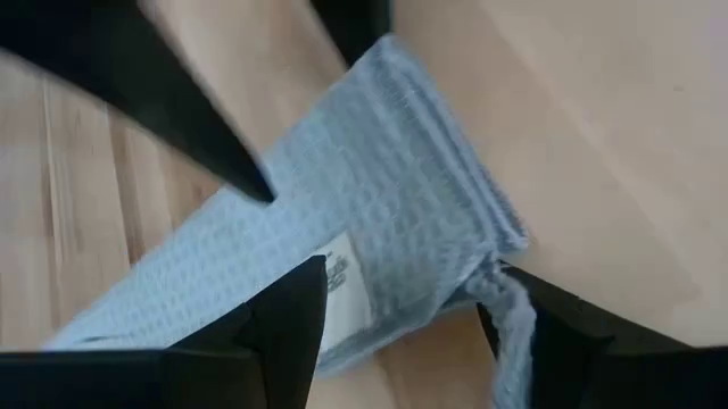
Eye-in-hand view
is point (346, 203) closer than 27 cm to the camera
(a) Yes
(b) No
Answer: a
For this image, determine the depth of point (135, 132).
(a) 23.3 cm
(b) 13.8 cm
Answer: a
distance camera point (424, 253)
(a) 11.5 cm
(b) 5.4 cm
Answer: a
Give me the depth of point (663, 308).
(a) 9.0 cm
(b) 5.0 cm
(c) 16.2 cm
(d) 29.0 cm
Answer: a
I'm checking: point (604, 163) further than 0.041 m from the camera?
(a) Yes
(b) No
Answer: a
